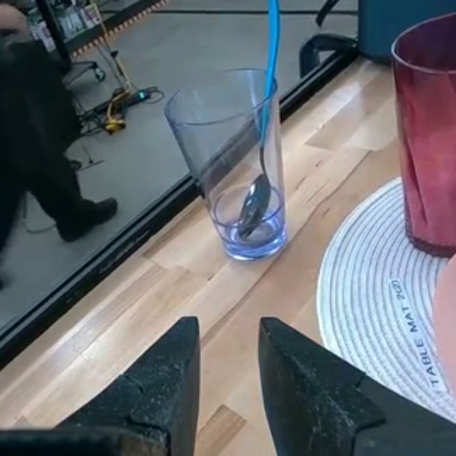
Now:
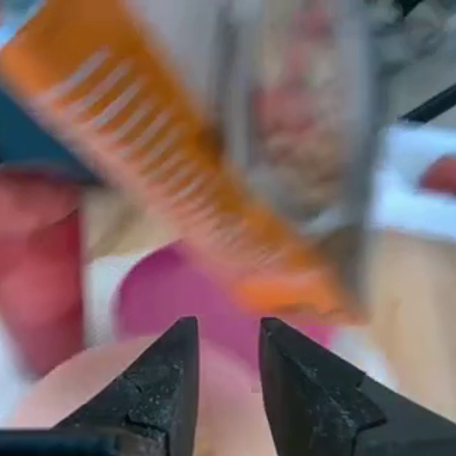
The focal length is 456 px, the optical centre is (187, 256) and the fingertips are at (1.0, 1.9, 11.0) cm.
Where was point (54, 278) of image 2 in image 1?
out of view
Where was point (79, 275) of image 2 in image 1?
out of view
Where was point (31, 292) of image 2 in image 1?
[453, 153]
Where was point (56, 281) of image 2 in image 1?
out of view
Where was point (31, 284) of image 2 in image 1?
[454, 144]
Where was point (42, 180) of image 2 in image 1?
out of view
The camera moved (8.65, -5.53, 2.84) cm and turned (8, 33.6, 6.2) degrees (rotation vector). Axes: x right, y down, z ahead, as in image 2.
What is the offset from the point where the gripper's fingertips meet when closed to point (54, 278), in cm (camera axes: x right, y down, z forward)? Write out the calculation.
In image 1: out of view, so can't triangulate
Depth ≈ 30.3 cm
Right of the camera = (x − centre x) × depth / focal length = (54 − 187) × 30.3 / 456 = -8.8 cm
Down from the camera = (y − centre y) × depth / focal length = (278 − 256) × 30.3 / 456 = 1.5 cm
From the fingertips = (right, down, depth) − fingertips = (-8.8, 1.5, 30.3) − (1.0, 1.9, 11.0) = (-9.8, -0.4, 19.3) cm
Between the fingers? no
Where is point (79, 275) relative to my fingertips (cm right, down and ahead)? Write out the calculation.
In image 1: out of view, so can't triangulate
Depth ≈ 32.4 cm
Right of the camera = (x − centre x) × depth / focal length = (79 − 187) × 32.4 / 456 = -7.7 cm
Down from the camera = (y − centre y) × depth / focal length = (275 − 256) × 32.4 / 456 = 1.4 cm
From the fingertips = (right, down, depth) − fingertips = (-7.7, 1.4, 32.4) − (1.0, 1.9, 11.0) = (-8.7, -0.5, 21.4) cm
Between the fingers? no
